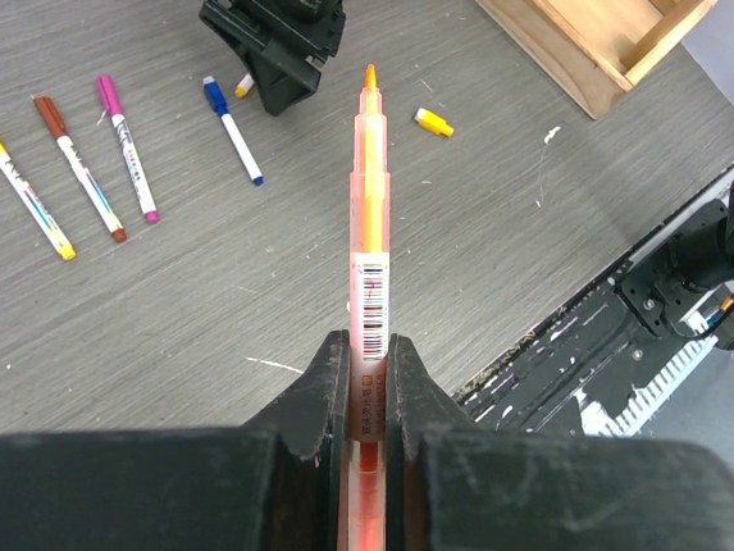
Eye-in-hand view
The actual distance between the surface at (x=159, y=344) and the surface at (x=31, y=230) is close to 134 millimeters.
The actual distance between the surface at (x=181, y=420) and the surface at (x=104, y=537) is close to 384 millimeters.
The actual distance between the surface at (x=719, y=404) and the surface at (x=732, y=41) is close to 496 millimeters.
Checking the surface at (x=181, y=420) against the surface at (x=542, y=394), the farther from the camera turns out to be the surface at (x=542, y=394).
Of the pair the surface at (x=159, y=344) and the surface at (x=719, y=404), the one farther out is the surface at (x=719, y=404).
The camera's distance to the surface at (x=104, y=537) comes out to 29 millimeters.
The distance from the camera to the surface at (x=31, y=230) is 391 millimeters.
